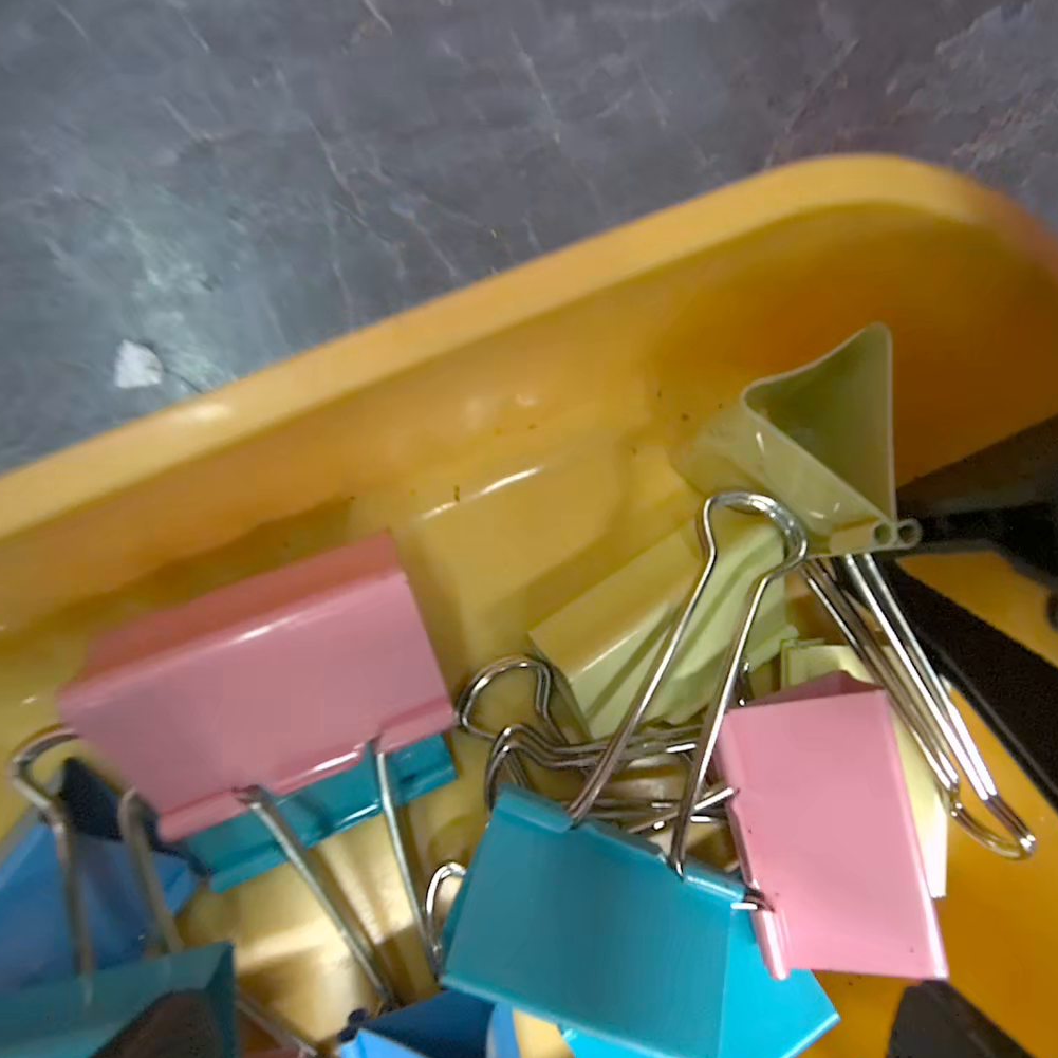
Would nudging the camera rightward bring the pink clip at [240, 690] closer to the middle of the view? No
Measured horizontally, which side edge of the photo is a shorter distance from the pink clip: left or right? Left
